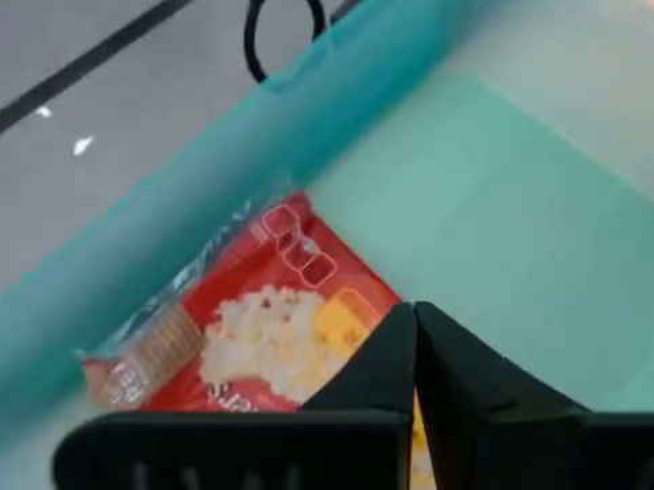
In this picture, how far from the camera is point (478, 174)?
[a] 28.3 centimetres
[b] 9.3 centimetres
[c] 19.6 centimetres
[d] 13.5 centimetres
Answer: c
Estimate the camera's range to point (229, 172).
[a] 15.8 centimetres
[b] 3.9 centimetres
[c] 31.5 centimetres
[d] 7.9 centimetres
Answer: a
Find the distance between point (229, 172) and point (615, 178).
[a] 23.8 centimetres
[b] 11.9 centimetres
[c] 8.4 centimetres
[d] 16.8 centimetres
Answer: d
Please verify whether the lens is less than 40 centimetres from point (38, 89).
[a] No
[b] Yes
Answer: b
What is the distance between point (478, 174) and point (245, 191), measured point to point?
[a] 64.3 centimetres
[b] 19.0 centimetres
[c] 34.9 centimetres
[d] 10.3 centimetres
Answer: d
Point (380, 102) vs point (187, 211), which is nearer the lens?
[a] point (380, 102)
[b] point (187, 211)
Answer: b
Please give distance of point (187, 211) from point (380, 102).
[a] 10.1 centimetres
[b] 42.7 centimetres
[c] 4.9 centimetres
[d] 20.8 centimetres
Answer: a
